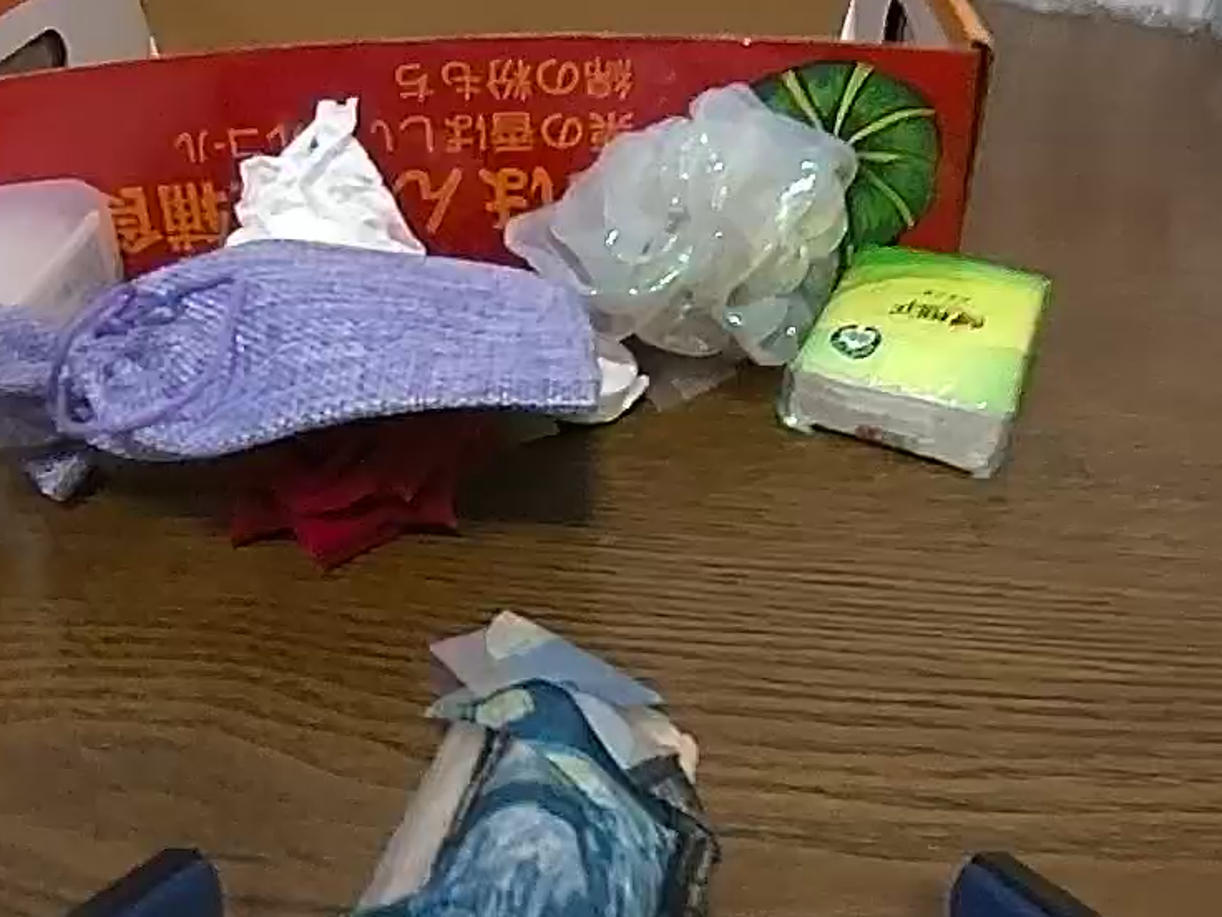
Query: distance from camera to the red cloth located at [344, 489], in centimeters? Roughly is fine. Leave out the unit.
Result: 23
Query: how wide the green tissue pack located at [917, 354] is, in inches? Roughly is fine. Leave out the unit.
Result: 2
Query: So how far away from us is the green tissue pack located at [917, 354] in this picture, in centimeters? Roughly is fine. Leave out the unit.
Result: 26
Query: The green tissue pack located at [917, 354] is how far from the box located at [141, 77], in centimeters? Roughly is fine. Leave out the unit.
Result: 21
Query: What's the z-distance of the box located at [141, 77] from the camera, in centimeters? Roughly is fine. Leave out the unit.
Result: 29
